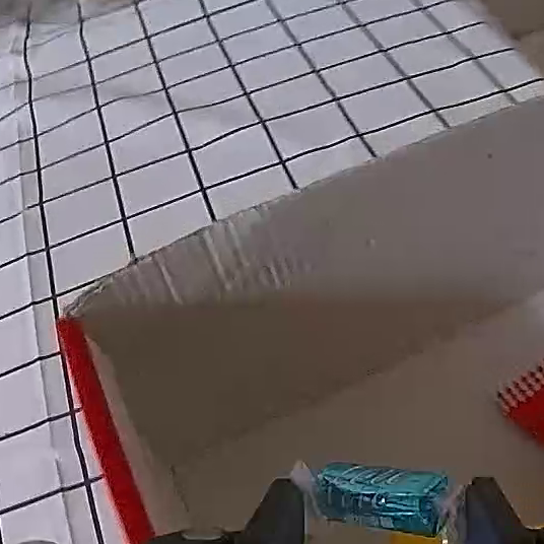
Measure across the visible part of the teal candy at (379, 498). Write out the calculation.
Real span: about 1.3 cm
Edge pixels: (376, 529), (384, 467)
Apparent span = sqrt((384 - 376)^2 + (529 - 467)^2) = 63 px
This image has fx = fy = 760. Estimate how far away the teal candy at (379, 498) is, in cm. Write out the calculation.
Distance from the camera = focal length * real span / apparent span = 760 * 1.3 / 63 = 15.7 cm
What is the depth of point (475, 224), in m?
0.293
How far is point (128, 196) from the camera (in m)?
0.416
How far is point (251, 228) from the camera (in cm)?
24.4
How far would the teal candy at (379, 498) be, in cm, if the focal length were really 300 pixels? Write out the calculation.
Distance from the camera = focal length * real span / apparent span = 300 * 1.3 / 63 = 6.2 cm
